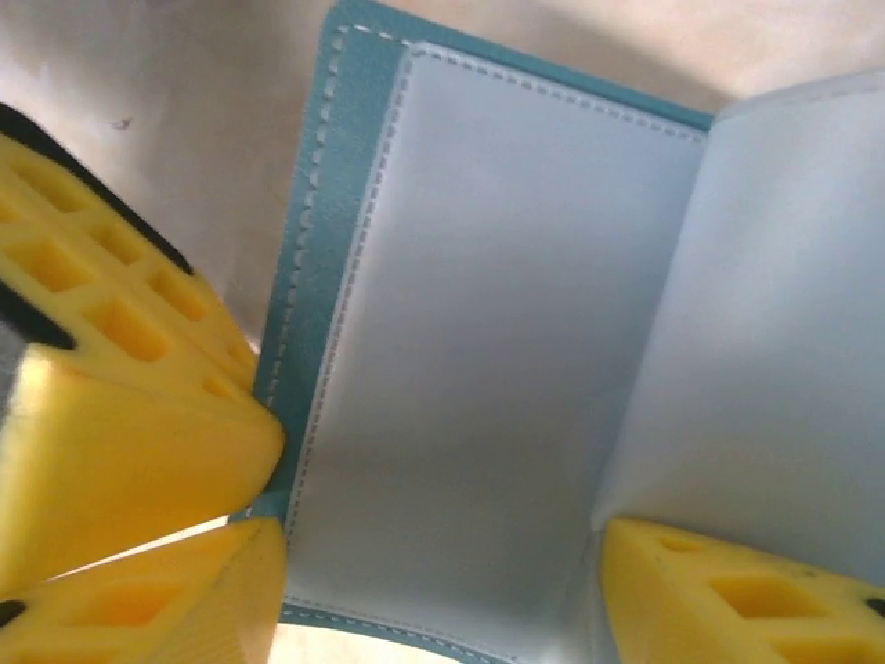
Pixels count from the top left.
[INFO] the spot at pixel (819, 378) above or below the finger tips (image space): above
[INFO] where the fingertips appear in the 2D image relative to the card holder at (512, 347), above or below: below
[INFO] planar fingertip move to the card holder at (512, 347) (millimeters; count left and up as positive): [-11, 33]
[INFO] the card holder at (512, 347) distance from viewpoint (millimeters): 87
